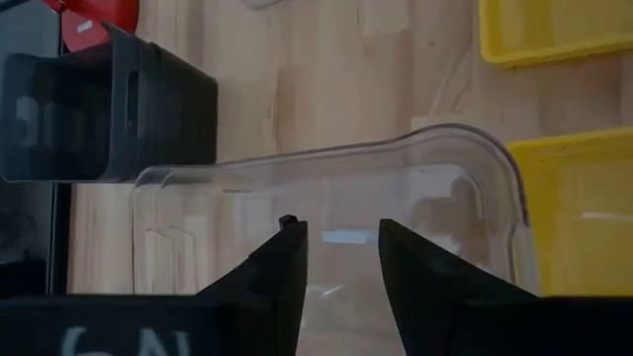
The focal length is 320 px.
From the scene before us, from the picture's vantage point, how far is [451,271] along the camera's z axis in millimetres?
69

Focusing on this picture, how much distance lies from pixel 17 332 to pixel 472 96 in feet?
0.99

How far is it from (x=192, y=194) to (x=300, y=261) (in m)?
0.34

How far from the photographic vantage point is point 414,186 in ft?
0.95

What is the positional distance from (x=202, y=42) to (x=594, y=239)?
0.44 meters

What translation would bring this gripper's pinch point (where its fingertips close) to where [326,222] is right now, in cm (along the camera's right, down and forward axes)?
(-0.2, 2.3, 21.2)

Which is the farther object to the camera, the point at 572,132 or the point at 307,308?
the point at 307,308

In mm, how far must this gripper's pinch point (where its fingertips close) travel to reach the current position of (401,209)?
195

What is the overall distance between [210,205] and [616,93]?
39.0 cm

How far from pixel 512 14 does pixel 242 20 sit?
277 mm

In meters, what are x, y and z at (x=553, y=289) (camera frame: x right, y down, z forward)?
(0.178, 0.082, 0.240)

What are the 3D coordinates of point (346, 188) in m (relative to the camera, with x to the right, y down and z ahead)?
(0.027, 0.007, 0.315)

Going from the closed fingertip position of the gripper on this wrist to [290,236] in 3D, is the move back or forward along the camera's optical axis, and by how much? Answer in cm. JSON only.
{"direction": "back", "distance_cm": 2.1}

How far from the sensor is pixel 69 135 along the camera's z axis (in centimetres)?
39.6

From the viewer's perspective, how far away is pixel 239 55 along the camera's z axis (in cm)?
37.2

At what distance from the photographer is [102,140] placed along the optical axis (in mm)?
425

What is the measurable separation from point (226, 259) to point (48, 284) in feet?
1.13

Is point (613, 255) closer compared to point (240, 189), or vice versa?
point (613, 255)

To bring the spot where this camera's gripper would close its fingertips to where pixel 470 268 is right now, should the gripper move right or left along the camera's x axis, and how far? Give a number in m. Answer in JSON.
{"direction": "right", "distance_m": 0.024}

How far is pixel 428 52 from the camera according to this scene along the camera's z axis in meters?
0.29

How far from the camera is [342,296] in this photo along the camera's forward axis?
313 millimetres

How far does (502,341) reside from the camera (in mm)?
48

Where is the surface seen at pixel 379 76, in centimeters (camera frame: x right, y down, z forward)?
(5.8, -10.0, 30.5)

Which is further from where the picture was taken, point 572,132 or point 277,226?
point 277,226

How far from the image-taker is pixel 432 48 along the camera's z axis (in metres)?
0.29
